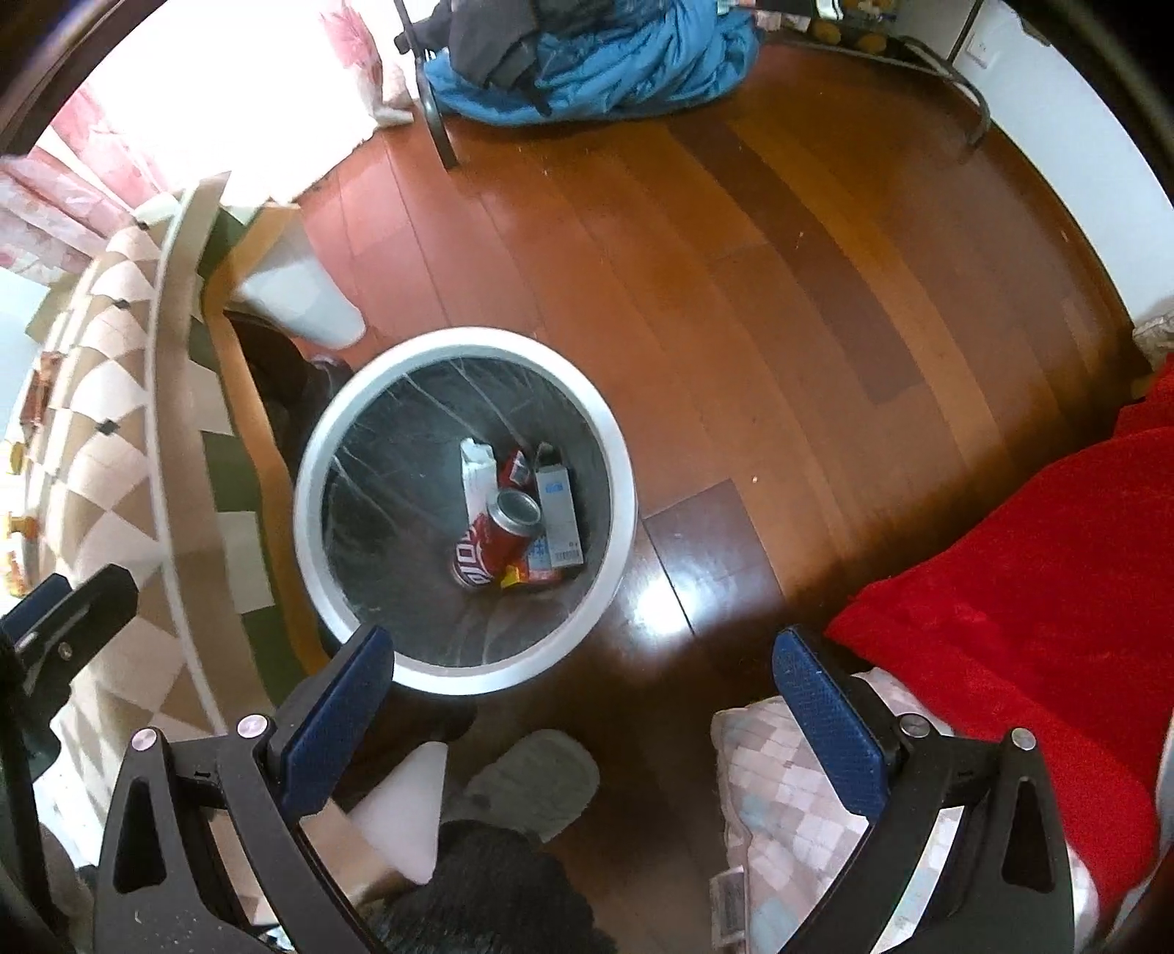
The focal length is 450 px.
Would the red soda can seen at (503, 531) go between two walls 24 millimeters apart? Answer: no
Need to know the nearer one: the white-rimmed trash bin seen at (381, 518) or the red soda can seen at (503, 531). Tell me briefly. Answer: The white-rimmed trash bin is nearer the lens.
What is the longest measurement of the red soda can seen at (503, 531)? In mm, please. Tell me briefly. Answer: I'd guess 115 millimeters.
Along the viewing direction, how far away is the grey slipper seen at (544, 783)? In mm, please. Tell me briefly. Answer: About 447 millimeters.
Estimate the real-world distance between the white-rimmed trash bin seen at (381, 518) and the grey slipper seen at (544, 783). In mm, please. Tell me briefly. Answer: About 345 millimeters.
